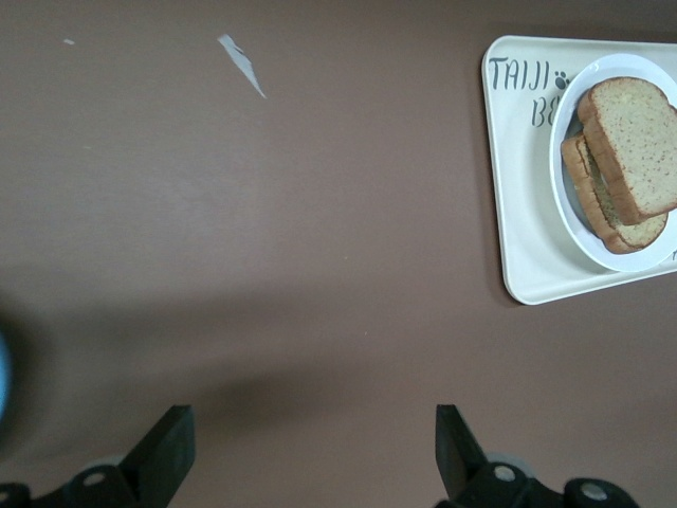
point (562, 245) camera range - 0.431m
far object point (402, 357) vs point (237, 373) - point (402, 357)
point (154, 257) depth - 0.301m
point (402, 357)–point (237, 373) distance - 0.146m
camera depth of point (353, 297) - 0.355m
depth to point (462, 295) - 0.393m
distance camera to point (506, 312) - 0.411m
dist point (506, 312) to point (462, 295) - 0.055m
